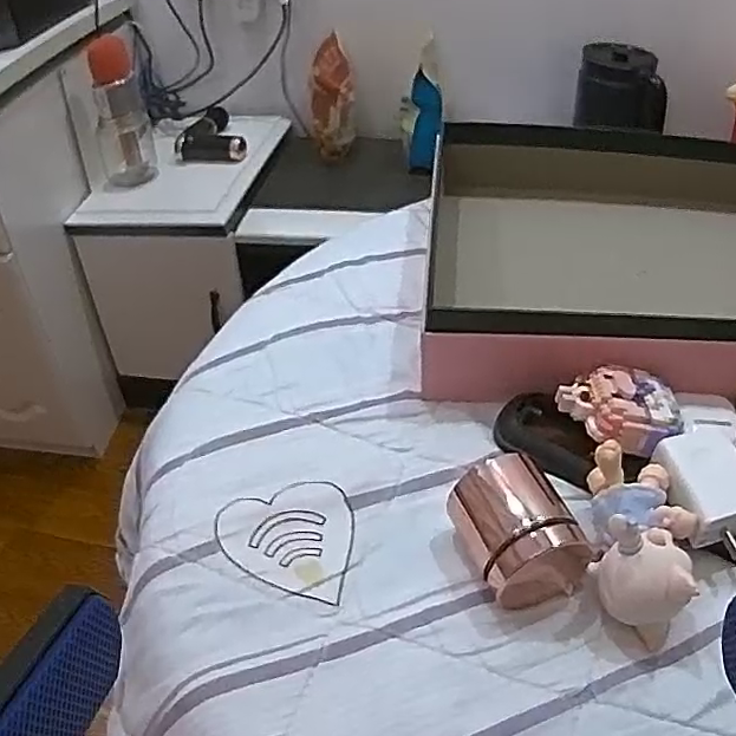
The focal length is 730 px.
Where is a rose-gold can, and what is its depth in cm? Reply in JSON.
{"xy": [521, 534], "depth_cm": 28.5}
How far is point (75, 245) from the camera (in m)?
1.127
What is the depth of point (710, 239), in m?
0.509
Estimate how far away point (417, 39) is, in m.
1.213
